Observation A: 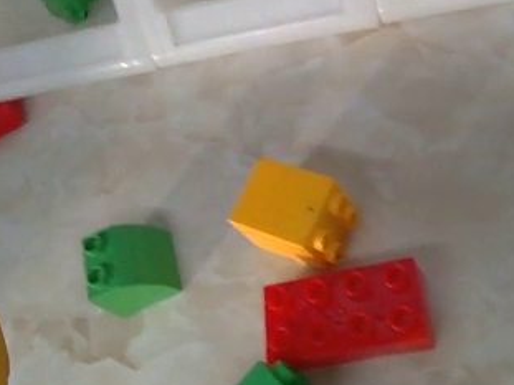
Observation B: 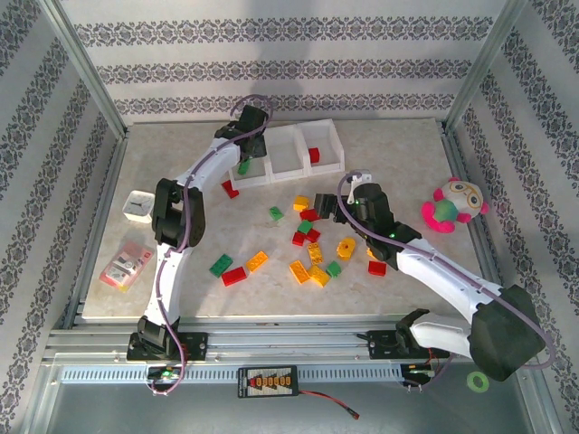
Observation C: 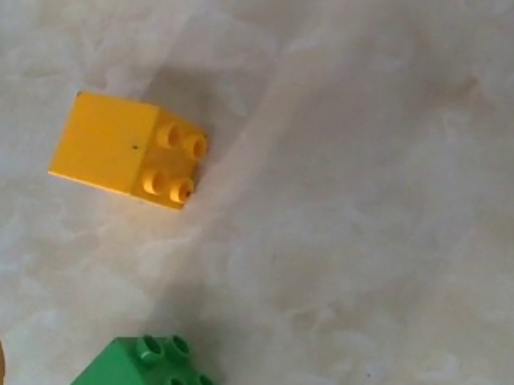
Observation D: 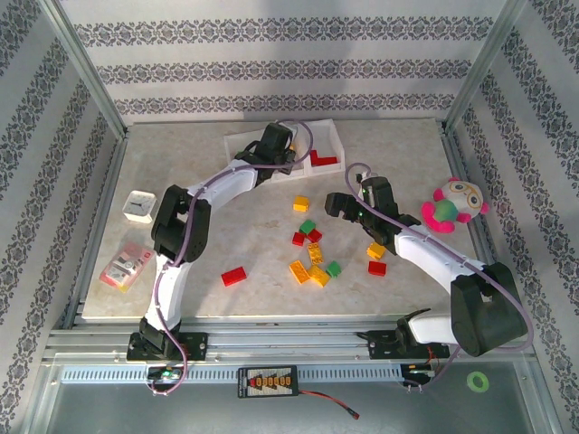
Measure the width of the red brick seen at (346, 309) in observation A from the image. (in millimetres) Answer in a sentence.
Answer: The span of the red brick seen at (346, 309) in observation A from edge to edge is 35 millimeters.
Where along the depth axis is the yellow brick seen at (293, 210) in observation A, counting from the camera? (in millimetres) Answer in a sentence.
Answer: The yellow brick seen at (293, 210) in observation A is at a depth of 267 millimeters.
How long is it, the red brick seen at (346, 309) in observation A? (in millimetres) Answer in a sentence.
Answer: Measured end to end, the red brick seen at (346, 309) in observation A is approximately 63 millimeters.
